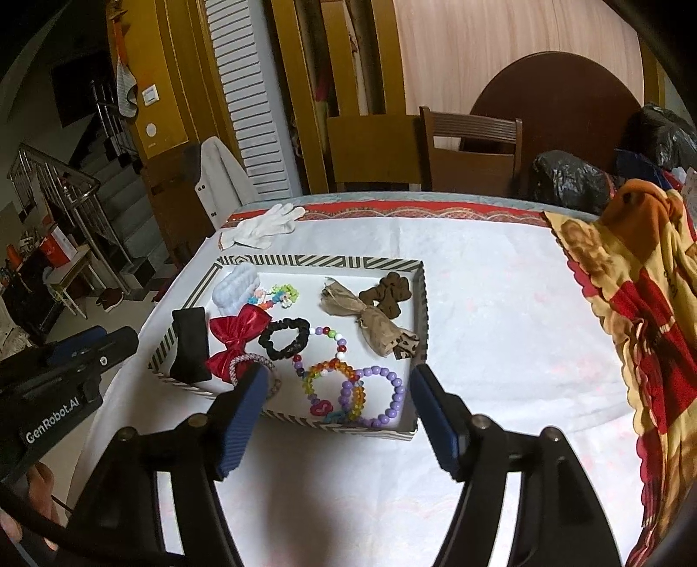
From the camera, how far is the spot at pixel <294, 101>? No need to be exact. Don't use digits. Eighty-one centimetres.
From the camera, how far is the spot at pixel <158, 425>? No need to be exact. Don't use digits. Twenty-five centimetres.
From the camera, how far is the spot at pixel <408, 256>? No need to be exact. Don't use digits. Forty-one centimetres.
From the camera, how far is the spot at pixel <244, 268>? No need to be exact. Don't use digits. Thirty-seven centimetres.
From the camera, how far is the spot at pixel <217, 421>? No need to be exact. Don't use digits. Seven centimetres.
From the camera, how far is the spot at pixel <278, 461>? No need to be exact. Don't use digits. Twenty-two centimetres.
